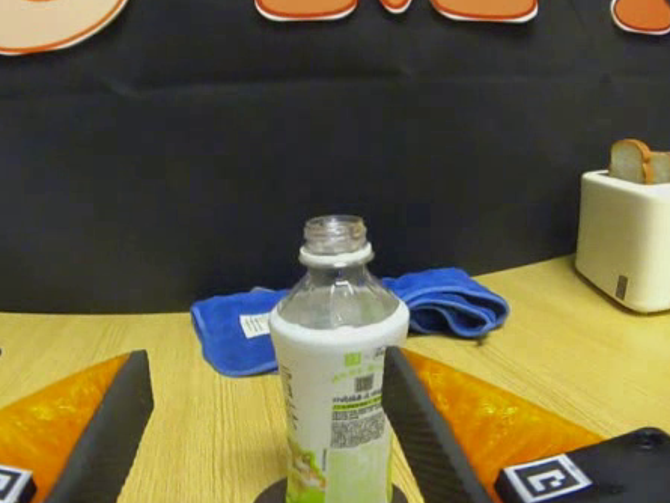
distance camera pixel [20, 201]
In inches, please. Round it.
18 inches

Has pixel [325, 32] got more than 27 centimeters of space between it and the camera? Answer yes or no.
yes

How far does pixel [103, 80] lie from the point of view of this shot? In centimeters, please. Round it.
43 centimeters

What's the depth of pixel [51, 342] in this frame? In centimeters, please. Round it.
46 centimeters

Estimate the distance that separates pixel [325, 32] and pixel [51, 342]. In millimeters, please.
491 millimeters

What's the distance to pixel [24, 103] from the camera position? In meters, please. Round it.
0.42 meters

